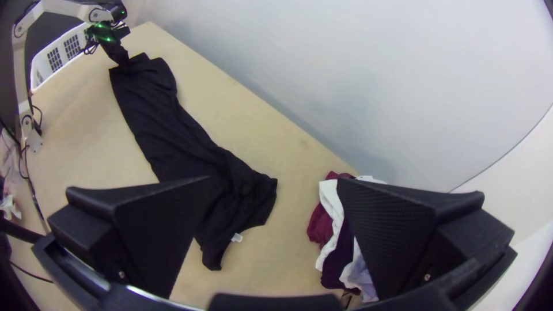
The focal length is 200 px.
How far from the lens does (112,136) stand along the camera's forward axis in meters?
0.386

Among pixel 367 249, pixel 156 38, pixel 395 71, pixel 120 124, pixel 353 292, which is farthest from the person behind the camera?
pixel 156 38

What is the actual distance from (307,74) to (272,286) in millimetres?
623

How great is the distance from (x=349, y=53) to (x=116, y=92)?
2.292 feet

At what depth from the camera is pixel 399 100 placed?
20.23 inches

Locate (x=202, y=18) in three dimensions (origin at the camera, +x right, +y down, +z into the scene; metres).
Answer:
(-0.324, -0.492, 0.714)

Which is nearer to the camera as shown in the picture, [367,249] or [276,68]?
[367,249]

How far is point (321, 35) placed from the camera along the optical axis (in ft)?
1.748

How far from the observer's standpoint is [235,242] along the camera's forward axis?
37.5cm

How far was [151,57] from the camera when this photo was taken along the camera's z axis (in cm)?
57.8

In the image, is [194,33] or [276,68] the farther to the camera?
[194,33]

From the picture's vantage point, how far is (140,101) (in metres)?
0.467

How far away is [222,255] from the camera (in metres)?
0.342

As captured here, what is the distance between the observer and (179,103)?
521mm

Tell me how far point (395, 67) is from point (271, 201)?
1.609 feet

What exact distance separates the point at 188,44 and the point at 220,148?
0.705 m

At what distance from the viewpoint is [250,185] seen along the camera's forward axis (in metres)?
0.414

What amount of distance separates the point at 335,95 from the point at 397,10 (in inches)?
13.67

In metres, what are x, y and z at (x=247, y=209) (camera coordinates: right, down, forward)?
(-0.065, 0.171, 0.409)

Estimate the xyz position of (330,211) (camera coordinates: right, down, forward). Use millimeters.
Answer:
(132, 194, 447)

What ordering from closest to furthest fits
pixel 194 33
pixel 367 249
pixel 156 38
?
1. pixel 367 249
2. pixel 156 38
3. pixel 194 33

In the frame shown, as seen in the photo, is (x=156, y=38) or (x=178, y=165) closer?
(x=178, y=165)
